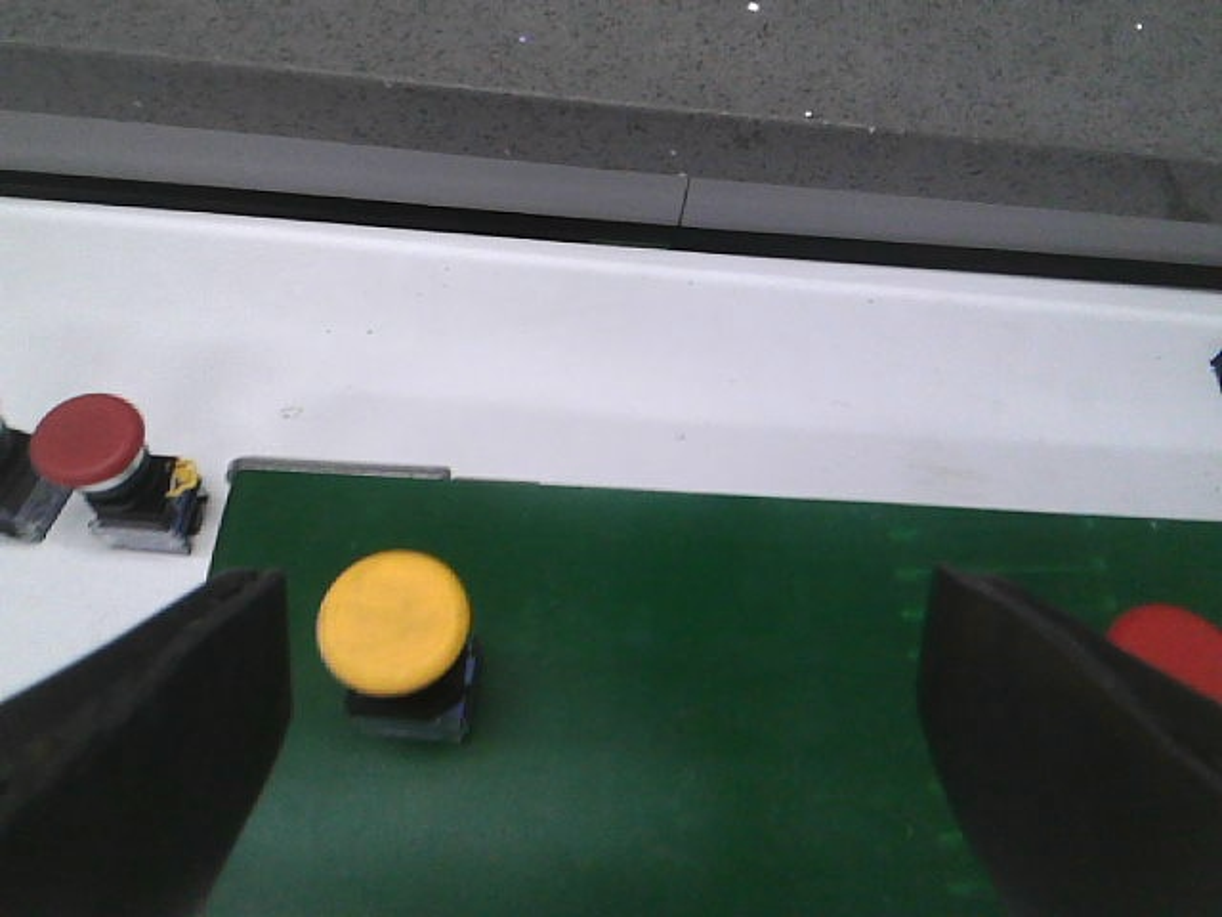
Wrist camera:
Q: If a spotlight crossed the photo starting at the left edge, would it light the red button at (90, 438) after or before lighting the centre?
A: before
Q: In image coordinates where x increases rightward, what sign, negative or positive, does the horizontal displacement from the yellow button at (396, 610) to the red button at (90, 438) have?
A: negative
